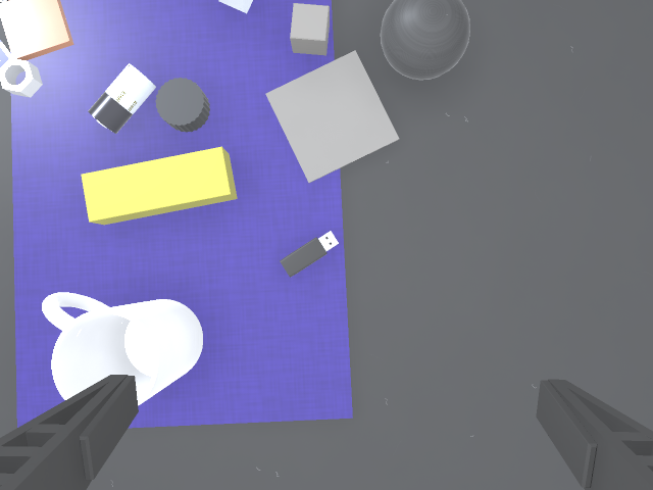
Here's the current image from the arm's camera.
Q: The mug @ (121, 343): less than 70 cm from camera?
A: yes
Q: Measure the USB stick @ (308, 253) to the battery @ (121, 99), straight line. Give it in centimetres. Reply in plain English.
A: They're about 18.7 cm apart.
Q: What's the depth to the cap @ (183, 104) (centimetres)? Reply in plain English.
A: Its depth is about 39.6 cm.
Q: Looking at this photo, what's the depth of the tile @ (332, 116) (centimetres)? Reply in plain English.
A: Maybe 41.0 cm.
